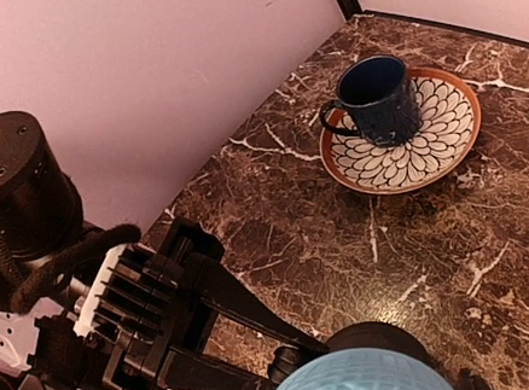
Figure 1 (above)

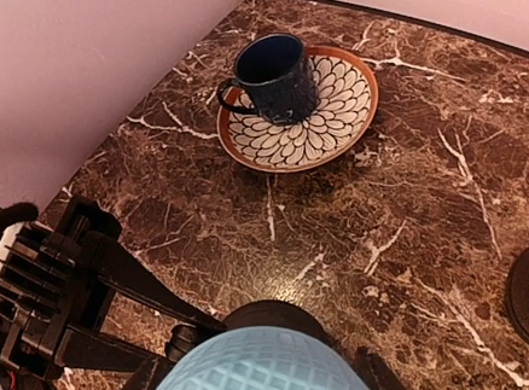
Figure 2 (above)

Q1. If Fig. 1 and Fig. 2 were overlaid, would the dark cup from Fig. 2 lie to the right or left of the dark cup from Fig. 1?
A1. left

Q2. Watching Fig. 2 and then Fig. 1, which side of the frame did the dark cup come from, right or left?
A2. left

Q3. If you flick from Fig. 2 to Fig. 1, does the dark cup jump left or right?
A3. right

